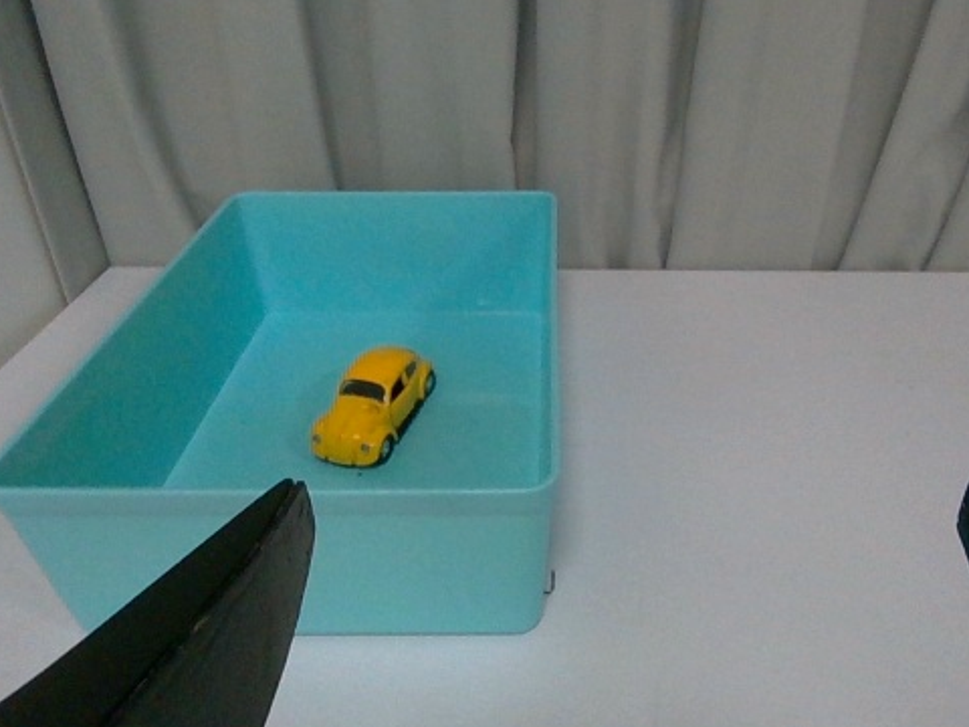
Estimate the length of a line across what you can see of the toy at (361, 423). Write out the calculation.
Actual size ≈ 8.1 cm
Edges: (336, 464), (409, 350)
Size in pixels = √((409 − 336)² + (464 − 350)²) = 135 px
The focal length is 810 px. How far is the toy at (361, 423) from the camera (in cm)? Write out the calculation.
Distance from the camera = focal length × actual size / size in pixels = 810 × 8.1 / 135 = 48.6 cm
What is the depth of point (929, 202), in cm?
64.5
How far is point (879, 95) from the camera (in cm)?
60.8
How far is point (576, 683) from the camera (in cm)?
36.1
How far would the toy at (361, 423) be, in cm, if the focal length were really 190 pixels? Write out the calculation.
Distance from the camera = focal length × actual size / size in pixels = 190 × 8.1 / 135 = 11.4 cm
